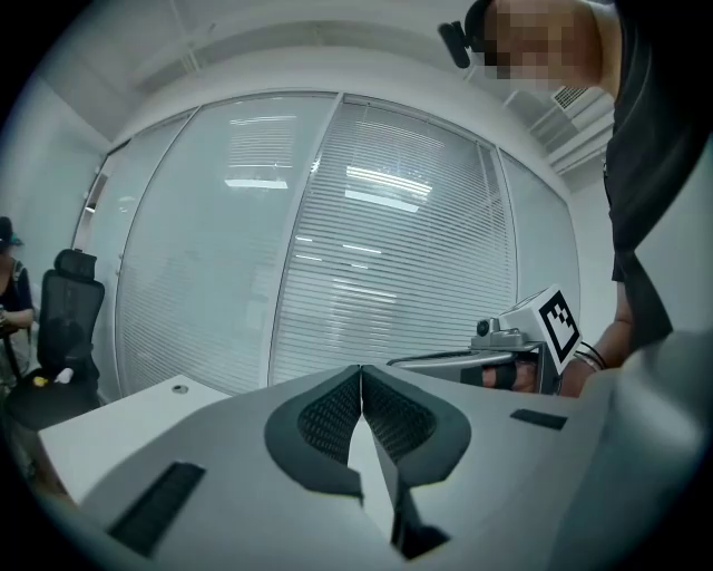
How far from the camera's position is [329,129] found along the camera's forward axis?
633 mm

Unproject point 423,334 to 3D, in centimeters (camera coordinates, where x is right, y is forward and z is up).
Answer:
(24.8, 59.3, -17.9)

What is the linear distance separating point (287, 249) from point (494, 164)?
1.283 metres

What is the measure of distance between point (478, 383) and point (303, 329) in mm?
540

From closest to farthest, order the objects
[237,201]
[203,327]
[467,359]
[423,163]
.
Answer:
1. [467,359]
2. [203,327]
3. [237,201]
4. [423,163]

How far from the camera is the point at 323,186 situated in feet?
1.984

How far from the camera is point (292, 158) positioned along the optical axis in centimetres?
59.8

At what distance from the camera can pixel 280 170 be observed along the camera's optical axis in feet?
1.933

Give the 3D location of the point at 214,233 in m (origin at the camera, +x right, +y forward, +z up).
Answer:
(-0.573, 0.539, 0.211)

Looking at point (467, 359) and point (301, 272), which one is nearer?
point (467, 359)

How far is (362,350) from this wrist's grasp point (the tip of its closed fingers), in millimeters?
489

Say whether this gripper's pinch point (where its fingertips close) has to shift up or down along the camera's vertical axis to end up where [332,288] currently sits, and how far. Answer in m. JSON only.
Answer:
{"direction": "up", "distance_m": 0.046}

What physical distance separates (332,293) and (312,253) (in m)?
0.160

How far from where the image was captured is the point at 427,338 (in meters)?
0.592

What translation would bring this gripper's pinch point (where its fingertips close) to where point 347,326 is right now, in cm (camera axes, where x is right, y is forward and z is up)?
(-4.4, 46.1, -8.5)

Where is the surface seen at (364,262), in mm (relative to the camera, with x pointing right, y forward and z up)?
(26, 595, 84)

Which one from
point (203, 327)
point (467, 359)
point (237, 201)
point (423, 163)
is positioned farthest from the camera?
point (423, 163)

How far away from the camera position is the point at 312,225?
1.927 ft

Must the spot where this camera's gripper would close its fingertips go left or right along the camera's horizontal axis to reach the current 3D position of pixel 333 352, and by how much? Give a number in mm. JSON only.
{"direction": "left", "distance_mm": 91}

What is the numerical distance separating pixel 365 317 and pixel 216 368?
612 mm

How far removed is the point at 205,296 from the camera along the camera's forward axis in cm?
51.7

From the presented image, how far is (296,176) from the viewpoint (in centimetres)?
59.3

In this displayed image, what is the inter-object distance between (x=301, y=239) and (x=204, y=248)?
1.358ft

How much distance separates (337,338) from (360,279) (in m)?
0.222

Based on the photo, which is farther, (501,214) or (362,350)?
(501,214)

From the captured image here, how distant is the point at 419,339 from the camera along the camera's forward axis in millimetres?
589

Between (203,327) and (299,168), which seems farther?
(299,168)
